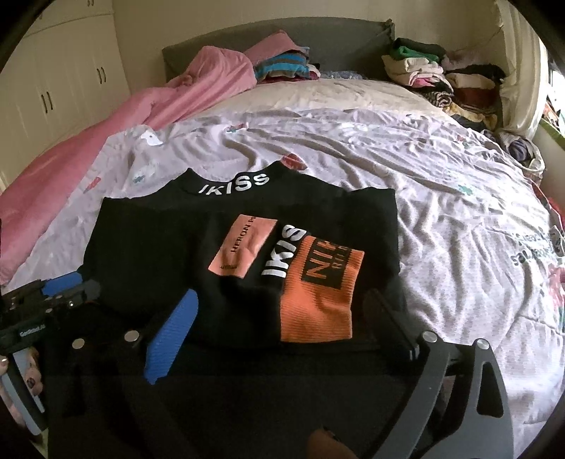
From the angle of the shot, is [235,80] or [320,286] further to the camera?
[235,80]

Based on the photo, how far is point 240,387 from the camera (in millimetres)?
111

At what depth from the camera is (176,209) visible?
0.795 ft

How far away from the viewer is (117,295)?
152 millimetres

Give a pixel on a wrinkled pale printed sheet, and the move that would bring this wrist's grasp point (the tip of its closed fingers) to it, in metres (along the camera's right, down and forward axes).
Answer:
[441, 219], offset (0.190, -0.052, 0.078)

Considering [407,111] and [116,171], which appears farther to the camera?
[407,111]

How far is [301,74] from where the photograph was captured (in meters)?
1.209

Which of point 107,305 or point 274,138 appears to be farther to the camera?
point 274,138

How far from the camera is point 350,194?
22.9 centimetres

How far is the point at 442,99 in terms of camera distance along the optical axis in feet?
2.963

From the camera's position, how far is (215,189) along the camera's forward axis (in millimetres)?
265

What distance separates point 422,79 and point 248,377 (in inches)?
65.56

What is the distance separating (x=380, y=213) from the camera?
0.630 ft

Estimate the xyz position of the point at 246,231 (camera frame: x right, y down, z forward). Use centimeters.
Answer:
(-3.1, 0.0, 19.5)

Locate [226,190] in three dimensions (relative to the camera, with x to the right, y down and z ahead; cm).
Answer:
(-6.7, -5.1, 25.8)

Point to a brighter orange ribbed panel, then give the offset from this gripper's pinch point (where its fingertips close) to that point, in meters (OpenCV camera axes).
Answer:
(317,293), offset (0.026, 0.008, 0.024)

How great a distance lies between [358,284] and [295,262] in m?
0.051

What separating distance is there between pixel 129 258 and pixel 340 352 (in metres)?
0.217

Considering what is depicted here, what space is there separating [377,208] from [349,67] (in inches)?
70.97

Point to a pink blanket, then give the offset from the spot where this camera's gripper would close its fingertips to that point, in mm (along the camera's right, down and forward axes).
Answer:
[117, 119], offset (-579, -432, 393)

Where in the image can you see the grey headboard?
(335, 38)
